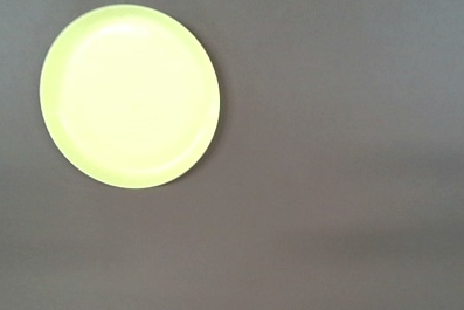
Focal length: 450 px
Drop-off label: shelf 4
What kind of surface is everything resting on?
A plain, dark grey surface

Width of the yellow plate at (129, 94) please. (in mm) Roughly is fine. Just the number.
187

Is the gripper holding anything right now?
No gripper is in view, and nothing can be seen being held.

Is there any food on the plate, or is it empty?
The plate is empty.

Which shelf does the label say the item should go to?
The label says it should go to shelf 4.

